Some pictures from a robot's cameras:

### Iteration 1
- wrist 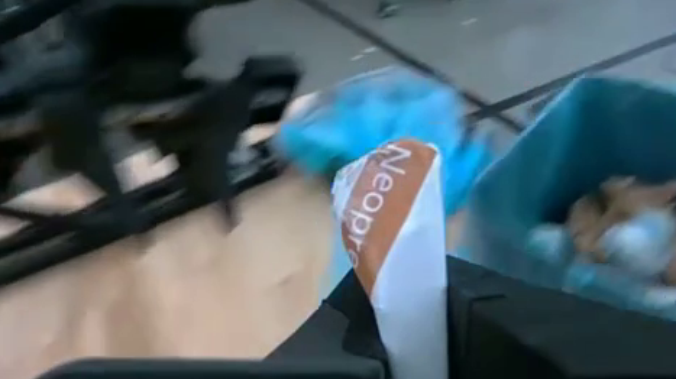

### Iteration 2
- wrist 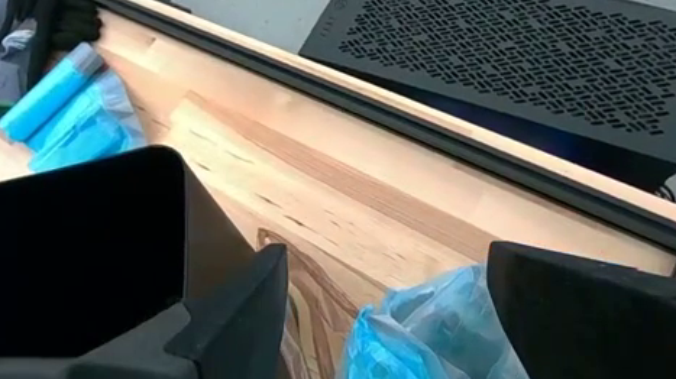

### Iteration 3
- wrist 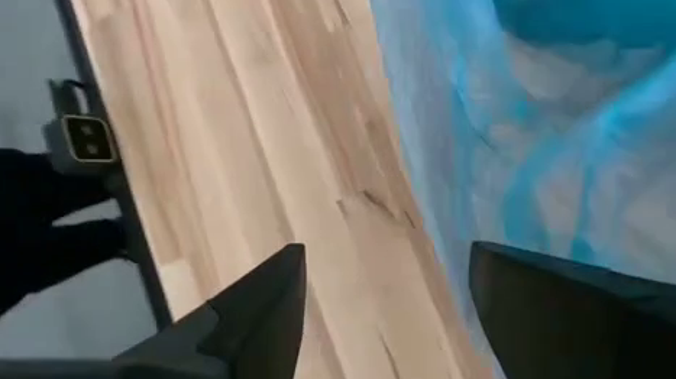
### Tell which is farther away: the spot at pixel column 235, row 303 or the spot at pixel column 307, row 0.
The spot at pixel column 307, row 0.

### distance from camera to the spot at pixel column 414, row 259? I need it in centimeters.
Around 35 centimetres.

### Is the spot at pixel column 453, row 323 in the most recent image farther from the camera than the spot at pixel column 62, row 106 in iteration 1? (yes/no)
Yes.

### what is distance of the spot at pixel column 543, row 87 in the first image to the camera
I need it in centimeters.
Around 220 centimetres.

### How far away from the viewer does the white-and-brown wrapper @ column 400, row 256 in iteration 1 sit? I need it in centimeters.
Around 8 centimetres.

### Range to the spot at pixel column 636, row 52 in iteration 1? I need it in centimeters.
Around 238 centimetres.

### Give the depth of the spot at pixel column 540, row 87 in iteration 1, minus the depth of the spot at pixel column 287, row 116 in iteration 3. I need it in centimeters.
182 centimetres.

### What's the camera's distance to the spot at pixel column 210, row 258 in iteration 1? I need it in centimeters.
Around 56 centimetres.

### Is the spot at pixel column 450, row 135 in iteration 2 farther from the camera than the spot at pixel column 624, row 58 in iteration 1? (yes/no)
No.

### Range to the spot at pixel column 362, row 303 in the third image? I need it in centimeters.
Around 37 centimetres.

